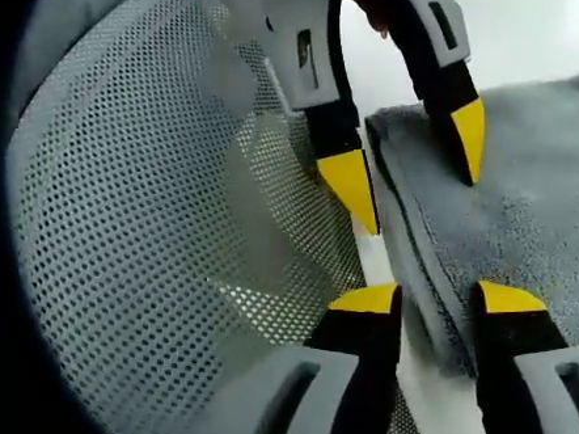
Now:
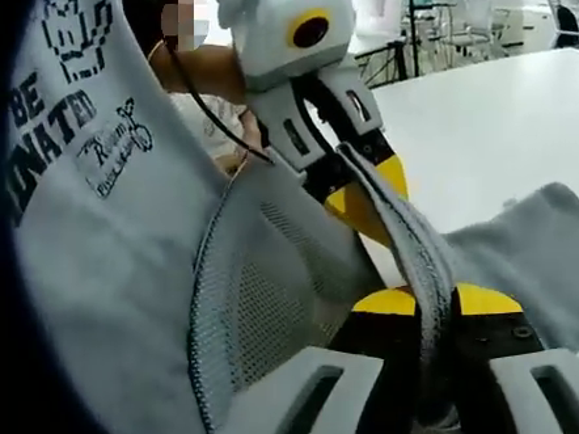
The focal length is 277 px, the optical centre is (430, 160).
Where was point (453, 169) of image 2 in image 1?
[472, 26]
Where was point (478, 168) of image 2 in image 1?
[504, 31]
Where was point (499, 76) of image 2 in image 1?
out of view
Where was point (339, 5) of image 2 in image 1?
moved
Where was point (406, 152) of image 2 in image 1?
hidden
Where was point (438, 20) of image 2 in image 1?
out of view
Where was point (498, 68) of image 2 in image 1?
out of view
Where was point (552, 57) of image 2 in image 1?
out of view
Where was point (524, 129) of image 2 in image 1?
[568, 18]
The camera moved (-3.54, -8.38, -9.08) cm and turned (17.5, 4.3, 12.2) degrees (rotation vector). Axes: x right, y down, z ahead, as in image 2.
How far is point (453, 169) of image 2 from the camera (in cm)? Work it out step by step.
Same point in image 1: (472, 26)
Lens distortion: too large to triangulate
Estimated depth ≈ 44.1 cm
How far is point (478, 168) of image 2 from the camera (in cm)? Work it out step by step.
Same point in image 1: (504, 31)
Lens distortion: too large to triangulate
Estimated depth ≈ 43.8 cm
